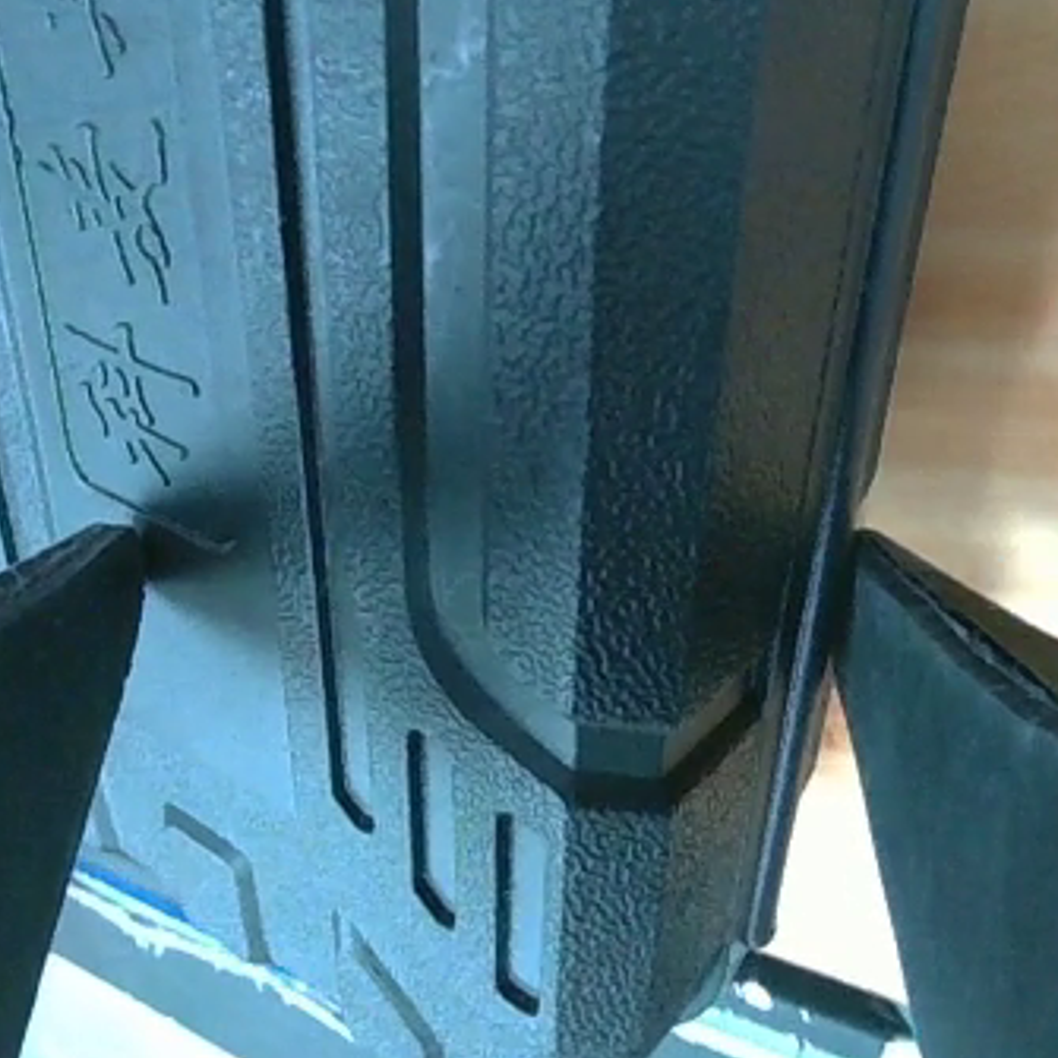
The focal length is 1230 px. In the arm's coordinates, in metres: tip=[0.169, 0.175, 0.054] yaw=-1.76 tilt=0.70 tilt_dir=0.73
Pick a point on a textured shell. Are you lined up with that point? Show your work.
Textured shell: at (484, 124)
Where the gripper would land if lowered vertically: (481, 563)
Offset right in the picture ≈ 0.020 m
Offset up in the picture ≈ 0.062 m
Picture right, in the arm's axes = (cos(yaw), sin(yaw)) = (cos(-1.76), sin(-1.76)) = (-0.188, -0.982)
Picture up, in the arm's axes = (-sin(yaw), cos(yaw)) = (0.982, -0.188)
Move = offset right · picture right + offset up · picture up = 0.020 · (-0.188, -0.982) + 0.062 · (0.982, -0.188) = (0.057, -0.031) m
Goal = tip + move = (0.169, 0.175) + (0.057, -0.031) = (0.226, 0.144) m
Distance to move = √(0.057² + (-0.031)²) = 0.065 m
Lined up (within 0.02 m)? 0.065 ≥ 0.02, so no
